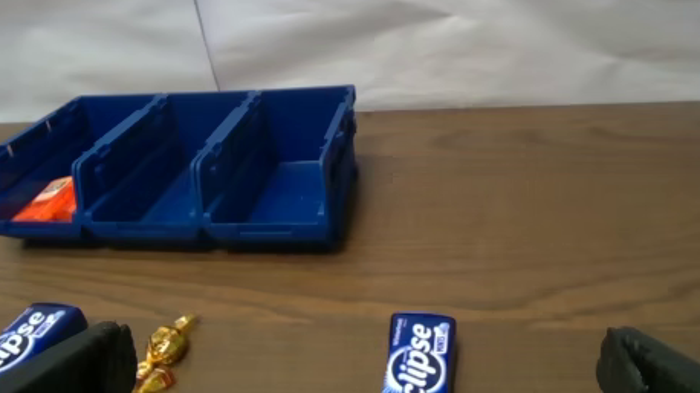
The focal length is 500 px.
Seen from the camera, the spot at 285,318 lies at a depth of 34.4 cm.
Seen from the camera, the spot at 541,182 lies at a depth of 44.9 cm.
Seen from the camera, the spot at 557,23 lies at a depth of 53.1 cm.
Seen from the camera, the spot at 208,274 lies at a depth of 39.2 cm.
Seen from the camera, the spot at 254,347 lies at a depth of 32.5 cm.
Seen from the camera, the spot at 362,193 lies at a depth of 46.7 cm.
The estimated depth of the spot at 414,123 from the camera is 58.4 cm.
